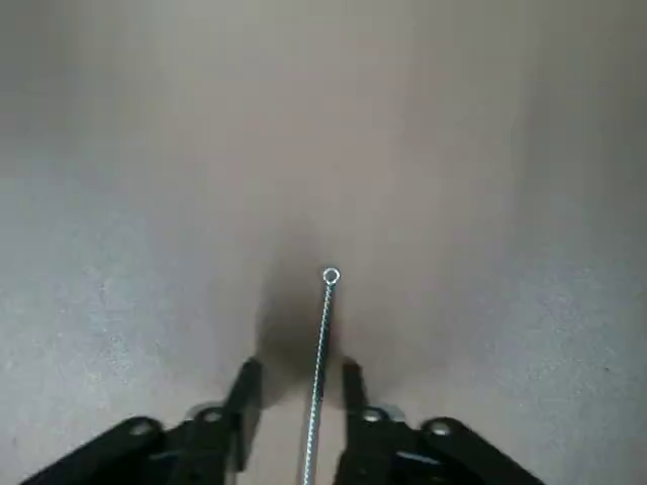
**Question:** Compute the depth of the spot at <608, 372> in camera coordinates. A rough figure will do.
**Answer:** about 156 mm

**Question:** Tell me the distance between the camera and the spot at <265, 377>. A rough figure will do.
**Answer:** about 156 mm

**Question:** Tell me the distance between the camera and the spot at <439, 190>. A rough figure will do.
**Answer:** about 150 mm

**Question:** Tell me how far into the scene the spot at <74, 416> sits, measured from the camera. A rough figure will do.
**Answer:** about 158 mm

**Question:** Is the distance from the camera to the spot at <326, 357> smaller than the distance from the camera to the spot at <469, 455>?
**Answer:** no

**Question:** please estimate depth for the spot at <159, 112>
A rough figure will do.
**Answer:** about 148 mm

